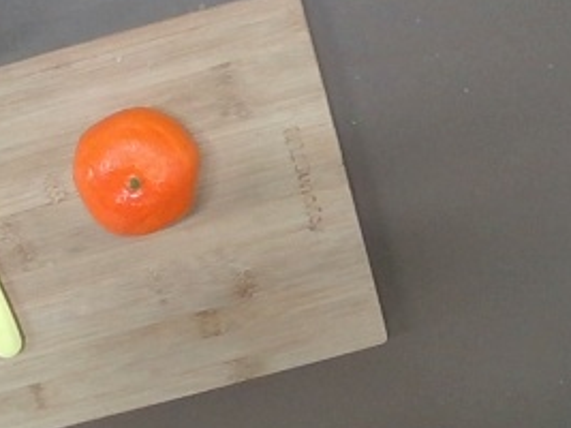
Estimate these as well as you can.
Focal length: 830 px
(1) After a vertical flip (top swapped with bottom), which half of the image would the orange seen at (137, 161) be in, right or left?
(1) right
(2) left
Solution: 2
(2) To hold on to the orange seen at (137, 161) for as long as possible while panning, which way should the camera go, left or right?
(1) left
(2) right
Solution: 1
